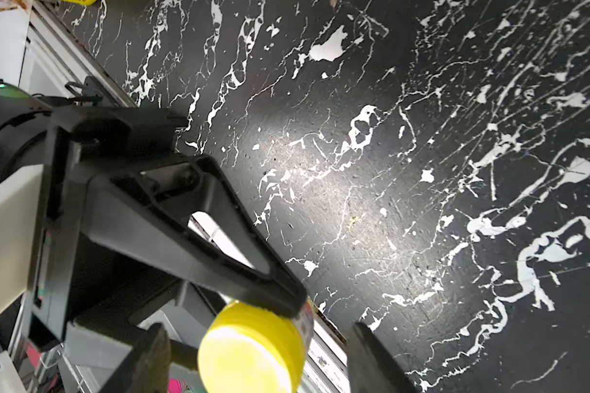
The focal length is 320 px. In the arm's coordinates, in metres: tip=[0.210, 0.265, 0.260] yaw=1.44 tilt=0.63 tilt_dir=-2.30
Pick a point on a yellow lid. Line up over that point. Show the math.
Yellow lid: pixel (251, 352)
Going straight down, the gripper lands at: (269, 330)
Error right in the picture ≈ -0.003 m
Error up in the picture ≈ -0.005 m
Picture right, in the arm's axes = (cos(yaw), sin(yaw)) = (cos(1.44), sin(1.44)) = (0.130, 0.991)
Picture up, in the arm's axes = (-sin(yaw), cos(yaw)) = (-0.991, 0.130)
Move = error right · picture right + error up · picture up = -0.003 · (0.130, 0.991) + (-0.005) · (-0.991, 0.130) = (0.005, -0.004) m
Target = tip + move = (0.210, 0.265) + (0.005, -0.004) = (0.215, 0.261) m
Distance to move = √(0.005² + (-0.004)²) = 0.006 m
Already lined up (within 0.02 m)? 0.006 < 0.02, so yes
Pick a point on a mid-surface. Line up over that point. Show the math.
Mid-surface: pixel (437, 47)
Going straight down, the gripper lands at: (269, 330)
Error right in the picture ≈ 0.026 m
Error up in the picture ≈ 0.114 m
Picture right, in the arm's axes = (cos(yaw), sin(yaw)) = (cos(1.44), sin(1.44)) = (0.130, 0.991)
Picture up, in the arm's axes = (-sin(yaw), cos(yaw)) = (-0.991, 0.130)
Move = error right · picture right + error up · picture up = 0.026 · (0.130, 0.991) + 0.114 · (-0.991, 0.130) = (-0.110, 0.041) m
Target = tip + move = (0.210, 0.265) + (-0.110, 0.041) = (0.100, 0.306) m
Distance to move = √((-0.110)² + 0.041²) = 0.117 m
Already lined up (within 0.02 m)? 0.117 ≥ 0.02, so no
